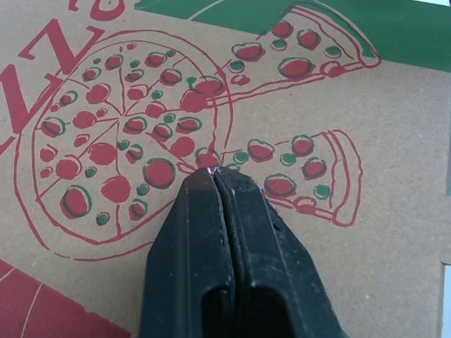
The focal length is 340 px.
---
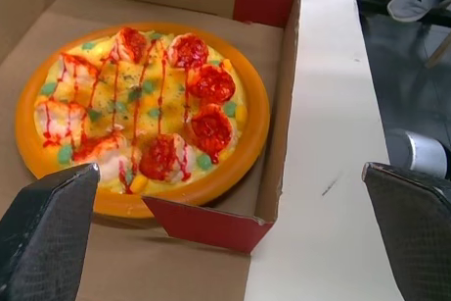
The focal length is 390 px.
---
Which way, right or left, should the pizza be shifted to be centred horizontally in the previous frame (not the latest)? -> left
